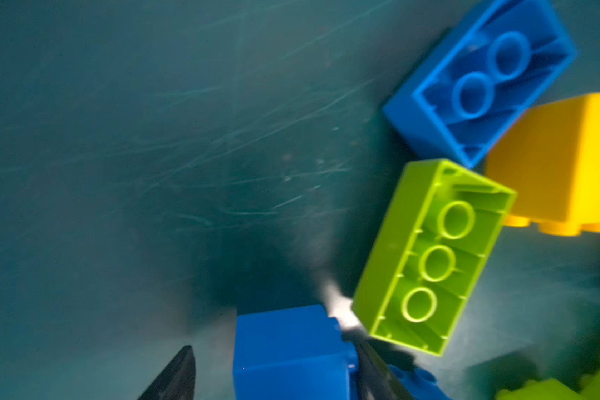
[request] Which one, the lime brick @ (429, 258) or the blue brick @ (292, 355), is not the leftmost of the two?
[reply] the lime brick
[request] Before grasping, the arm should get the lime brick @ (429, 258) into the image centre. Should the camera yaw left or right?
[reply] right
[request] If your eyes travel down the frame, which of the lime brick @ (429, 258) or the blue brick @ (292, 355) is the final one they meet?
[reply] the blue brick
